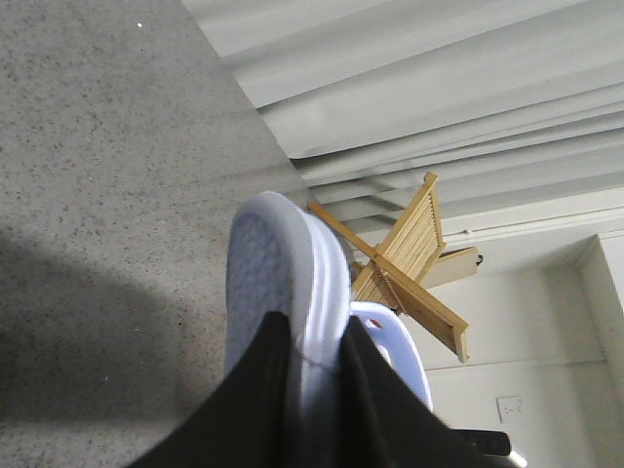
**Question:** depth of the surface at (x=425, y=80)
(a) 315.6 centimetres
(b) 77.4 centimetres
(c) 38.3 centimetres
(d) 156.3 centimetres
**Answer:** b

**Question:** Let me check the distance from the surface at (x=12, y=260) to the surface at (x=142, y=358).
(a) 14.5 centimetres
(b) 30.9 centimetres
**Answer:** a

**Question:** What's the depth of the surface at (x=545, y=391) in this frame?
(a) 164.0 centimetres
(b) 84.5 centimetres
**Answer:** a

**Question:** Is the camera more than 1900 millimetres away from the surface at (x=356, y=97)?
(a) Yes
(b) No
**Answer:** b

